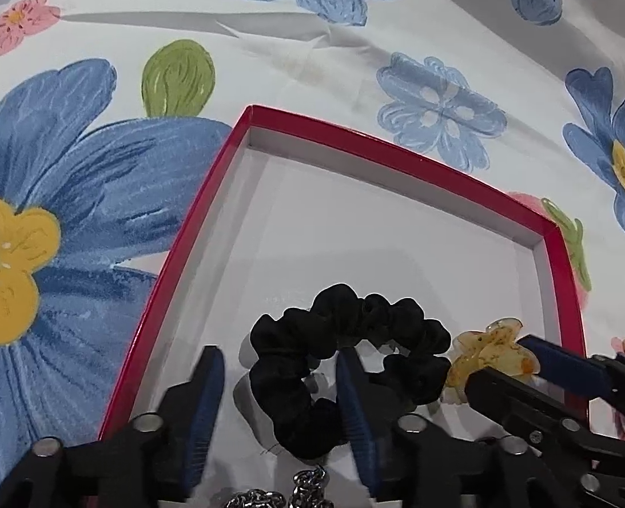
Please determine whether pixel x=14, y=416 is closer to the camera than pixel x=526, y=48. Reply YES or NO.
Answer: YES
What's the camera's distance to pixel x=140, y=311 in mm?
Answer: 129 mm
Find the distance between pixel x=526, y=48 and pixel x=383, y=221. (Unit: mm)
Answer: 292 mm
What is the direct line distance between pixel x=140, y=311 and pixel x=178, y=465 in mm?
Answer: 81 mm
Tell me the distance from the viewpoint to pixel x=383, y=221. (Unit: mm)
Answer: 186 mm
Check whether the distance from the camera to pixel x=452, y=230 is below 400 mm. Reply YES or NO.
Answer: YES
Quick one: depth of pixel x=178, y=465 in mm?
Answer: 63 mm
